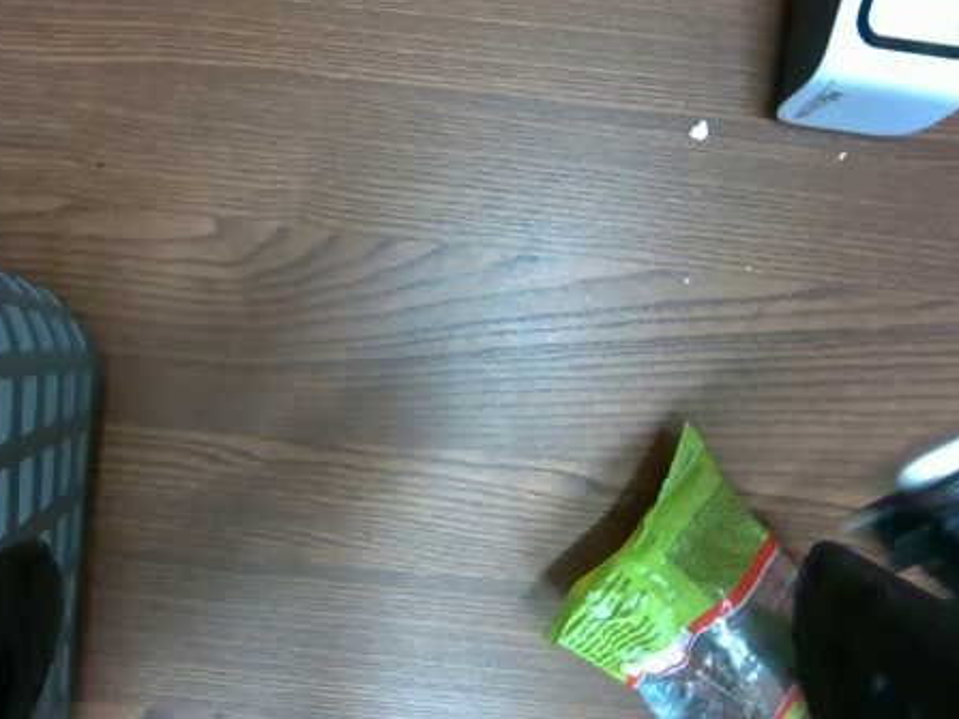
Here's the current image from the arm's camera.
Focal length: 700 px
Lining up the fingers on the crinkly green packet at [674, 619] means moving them 14 cm to the right and 22 cm down.
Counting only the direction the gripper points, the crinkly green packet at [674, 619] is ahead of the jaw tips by 19 cm.
